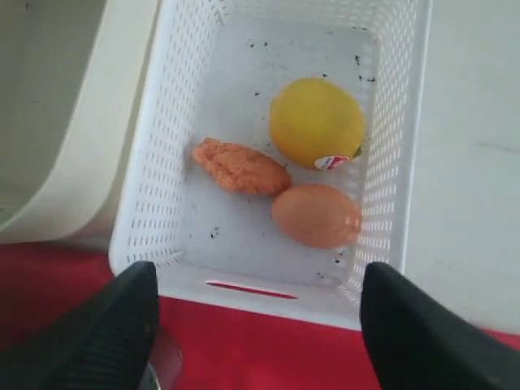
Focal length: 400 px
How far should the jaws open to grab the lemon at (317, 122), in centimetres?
The lemon at (317, 122) has a width of 6.1 centimetres.
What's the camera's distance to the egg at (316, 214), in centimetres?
Measured from the camera, the egg at (316, 214) is 25.3 centimetres away.
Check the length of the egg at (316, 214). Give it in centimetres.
The estimated length of the egg at (316, 214) is 5.7 centimetres.
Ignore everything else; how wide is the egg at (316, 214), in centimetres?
The width across the egg at (316, 214) works out to 4.0 centimetres.
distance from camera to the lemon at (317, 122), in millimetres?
The distance between the lens and the lemon at (317, 122) is 246 millimetres.
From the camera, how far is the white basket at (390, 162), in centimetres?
The white basket at (390, 162) appears at a camera distance of 22.8 centimetres.
